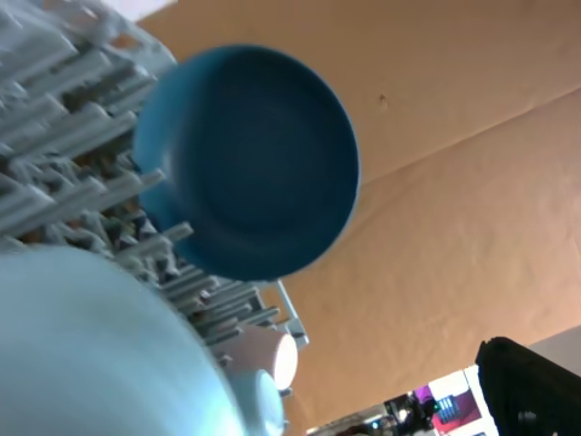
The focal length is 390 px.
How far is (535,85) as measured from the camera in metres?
0.64

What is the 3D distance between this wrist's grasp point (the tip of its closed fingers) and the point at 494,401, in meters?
0.05

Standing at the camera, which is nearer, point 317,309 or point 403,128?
point 403,128

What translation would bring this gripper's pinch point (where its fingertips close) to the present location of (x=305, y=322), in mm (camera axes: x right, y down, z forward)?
(28, 165, 653)

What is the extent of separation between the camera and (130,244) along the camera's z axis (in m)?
0.38

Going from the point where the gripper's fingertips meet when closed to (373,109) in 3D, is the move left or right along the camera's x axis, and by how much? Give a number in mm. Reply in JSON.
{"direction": "right", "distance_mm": 141}

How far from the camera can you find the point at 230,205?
38.8 centimetres

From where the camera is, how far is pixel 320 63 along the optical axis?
661 mm

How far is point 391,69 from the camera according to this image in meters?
0.66

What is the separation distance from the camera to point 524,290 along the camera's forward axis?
70.6 cm

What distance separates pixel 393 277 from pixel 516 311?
235 millimetres

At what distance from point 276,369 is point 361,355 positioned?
0.40 metres

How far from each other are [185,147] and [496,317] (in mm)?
644

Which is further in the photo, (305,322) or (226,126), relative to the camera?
(305,322)

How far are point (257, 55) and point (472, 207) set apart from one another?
517 mm

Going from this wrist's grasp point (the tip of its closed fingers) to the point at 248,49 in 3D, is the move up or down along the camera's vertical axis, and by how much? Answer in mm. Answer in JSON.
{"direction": "up", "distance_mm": 174}

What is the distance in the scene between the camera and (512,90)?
64.8 cm

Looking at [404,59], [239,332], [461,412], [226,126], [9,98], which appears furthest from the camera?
[461,412]

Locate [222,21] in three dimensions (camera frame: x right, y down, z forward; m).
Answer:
(-0.114, -0.328, 0.655)

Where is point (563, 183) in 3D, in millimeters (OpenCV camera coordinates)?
(473, -60, 667)

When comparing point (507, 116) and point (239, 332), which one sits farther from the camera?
point (507, 116)

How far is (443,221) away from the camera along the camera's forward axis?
2.288ft

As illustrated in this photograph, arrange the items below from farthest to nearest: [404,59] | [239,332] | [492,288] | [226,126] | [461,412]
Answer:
[461,412], [492,288], [404,59], [239,332], [226,126]

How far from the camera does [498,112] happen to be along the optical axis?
0.66m

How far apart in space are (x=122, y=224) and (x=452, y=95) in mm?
558

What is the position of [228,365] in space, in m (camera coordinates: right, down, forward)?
(-0.064, 0.151, 0.405)

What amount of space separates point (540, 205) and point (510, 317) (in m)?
0.21
